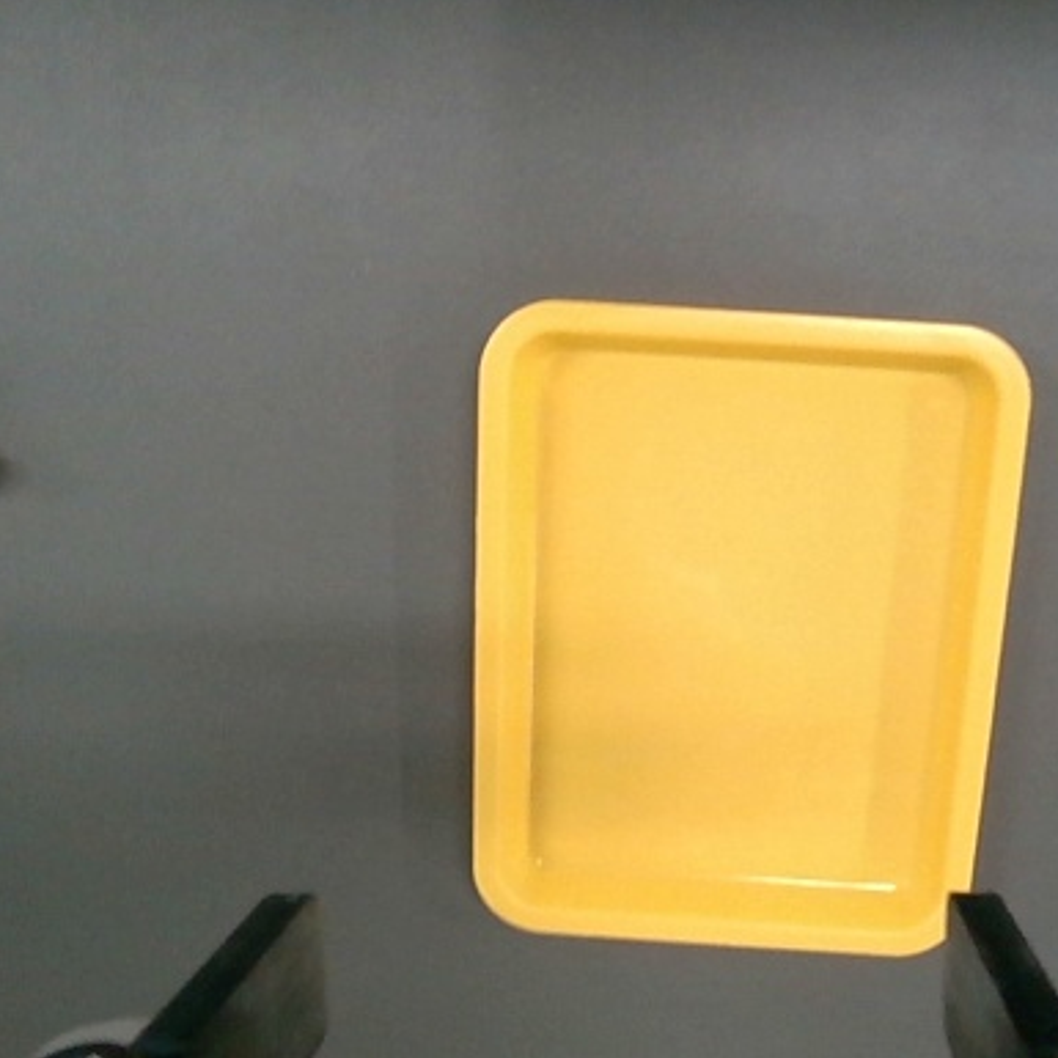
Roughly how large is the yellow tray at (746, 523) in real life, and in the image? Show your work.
Physical size ~ 33.6 cm
Edges: (721, 941), (759, 313)
Size in the image = sqrt((759 - 721)**2 + (941 - 313)**2) = 629 px
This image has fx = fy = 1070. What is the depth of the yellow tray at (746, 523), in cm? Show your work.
Depth = focal length * physical size / size in the image = 1070 * 33.6 / 629 = 57.2 cm
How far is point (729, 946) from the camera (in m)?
0.607
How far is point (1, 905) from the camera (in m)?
0.620
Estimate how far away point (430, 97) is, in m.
0.515
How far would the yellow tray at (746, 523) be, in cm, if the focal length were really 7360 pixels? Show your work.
Depth = focal length * physical size / size in the image = 7360 * 33.6 / 629 = 393.2 cm
